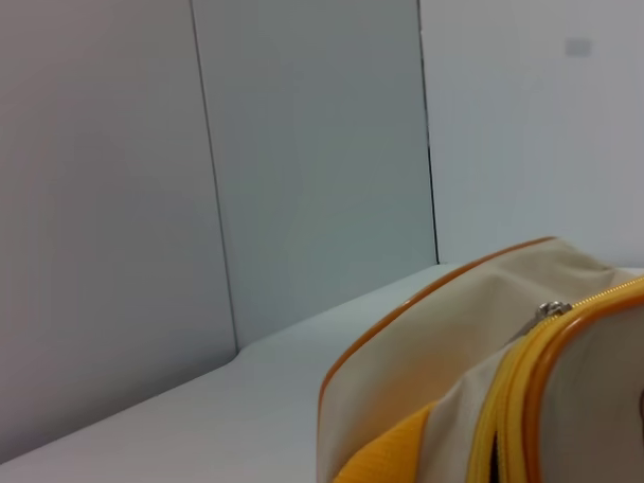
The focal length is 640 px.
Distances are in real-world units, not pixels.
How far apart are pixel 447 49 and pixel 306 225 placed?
346mm

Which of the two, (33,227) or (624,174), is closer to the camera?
(33,227)

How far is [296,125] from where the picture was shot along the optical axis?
0.683 meters

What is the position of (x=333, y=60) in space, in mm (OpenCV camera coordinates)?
(13, -205, 735)

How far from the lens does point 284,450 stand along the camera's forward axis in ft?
1.311

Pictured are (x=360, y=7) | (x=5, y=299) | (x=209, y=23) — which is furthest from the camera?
(x=360, y=7)

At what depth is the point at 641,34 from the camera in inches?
29.48

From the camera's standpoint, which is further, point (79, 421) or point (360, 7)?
point (360, 7)

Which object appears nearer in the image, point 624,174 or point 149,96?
point 149,96

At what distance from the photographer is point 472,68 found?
85.2 centimetres

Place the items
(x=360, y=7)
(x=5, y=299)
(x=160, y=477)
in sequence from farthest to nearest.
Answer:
(x=360, y=7) > (x=5, y=299) > (x=160, y=477)

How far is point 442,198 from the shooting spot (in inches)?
35.53

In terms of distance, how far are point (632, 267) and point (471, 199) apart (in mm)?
214

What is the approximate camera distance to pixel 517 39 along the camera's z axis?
818 millimetres

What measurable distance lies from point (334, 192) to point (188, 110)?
0.708 ft

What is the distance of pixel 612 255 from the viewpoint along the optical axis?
800 mm

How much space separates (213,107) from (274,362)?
0.782ft

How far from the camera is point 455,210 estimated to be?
0.895 meters

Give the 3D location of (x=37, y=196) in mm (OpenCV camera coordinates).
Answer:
(-202, -32, 462)

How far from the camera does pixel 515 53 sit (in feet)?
2.697

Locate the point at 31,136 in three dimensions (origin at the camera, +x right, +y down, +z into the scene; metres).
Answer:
(-0.205, -0.074, 0.459)

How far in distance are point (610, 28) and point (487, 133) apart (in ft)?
0.606

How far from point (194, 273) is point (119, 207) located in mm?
93
